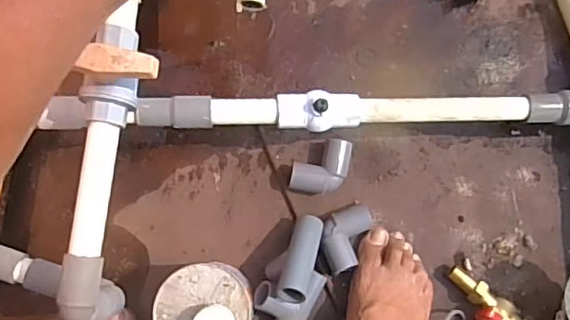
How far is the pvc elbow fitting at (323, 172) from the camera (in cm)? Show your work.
Edges: (292, 166), (350, 166)
Real size ≈ 7.1 cm
Apparent size = 350 - 292 = 58 px
Focal length ≈ 570 px
Distance = focal length * real size / apparent size = 570 * 7.1 / 58 = 69.8 cm
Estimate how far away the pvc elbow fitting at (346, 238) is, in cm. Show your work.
Edges: (357, 203), (329, 274)
Real size ≈ 9.3 cm
Apparent size = sqrt((357 - 329)^2 + (274 - 203)^2) = 76 px
Distance = focal length * real size / apparent size = 570 * 9.3 / 76 = 69.8 cm
